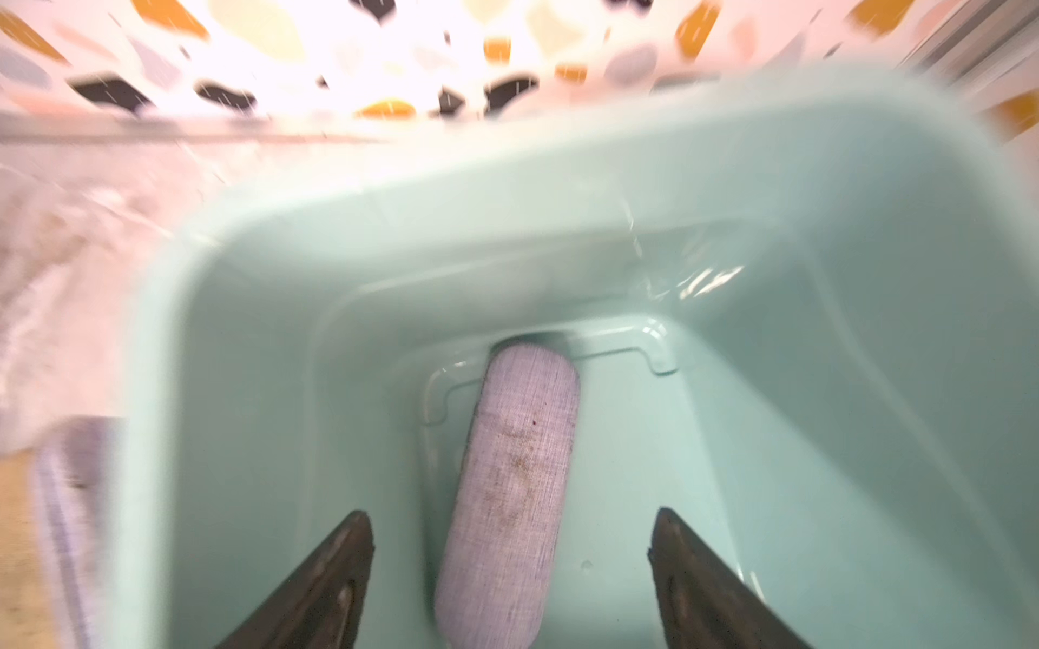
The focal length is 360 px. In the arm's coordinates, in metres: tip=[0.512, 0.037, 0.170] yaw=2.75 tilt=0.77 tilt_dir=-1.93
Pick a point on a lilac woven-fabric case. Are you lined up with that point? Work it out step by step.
Lilac woven-fabric case: pixel (499, 553)
Spot straight below the gripper: (519, 486)
Gap right in the picture ≈ -0.010 m
Gap up in the picture ≈ -0.031 m
Picture right, in the arm's axes = (cos(yaw), sin(yaw)) = (cos(2.75), sin(2.75)) = (-0.924, 0.382)
Picture up, in the arm's axes = (-sin(yaw), cos(yaw)) = (-0.382, -0.924)
Move = gap right × picture right + gap up × picture up = -0.010 × (-0.924, 0.382) + (-0.031) × (-0.382, -0.924) = (0.021, 0.025) m
Goal = tip + move = (0.512, 0.037) + (0.021, 0.025) = (0.533, 0.062) m
Distance to move = √(0.021² + 0.025²) = 0.033 m
Lined up (within 0.02 m)? 0.033 ≥ 0.02, so no
